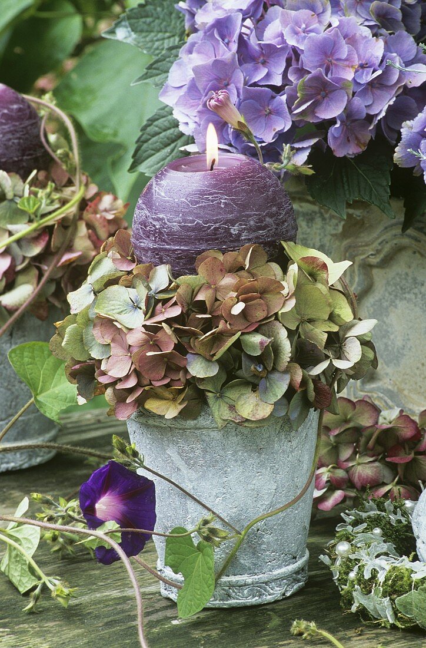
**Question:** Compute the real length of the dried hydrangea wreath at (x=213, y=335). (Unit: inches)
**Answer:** 7 inches

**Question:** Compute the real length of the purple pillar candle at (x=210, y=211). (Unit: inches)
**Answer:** 4 inches

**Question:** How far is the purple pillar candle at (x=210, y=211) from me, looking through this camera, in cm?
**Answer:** 70 centimeters

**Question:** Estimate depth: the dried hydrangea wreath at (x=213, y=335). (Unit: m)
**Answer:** 0.68 meters

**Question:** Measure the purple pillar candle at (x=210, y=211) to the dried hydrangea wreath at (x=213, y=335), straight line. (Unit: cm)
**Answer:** 7 centimeters

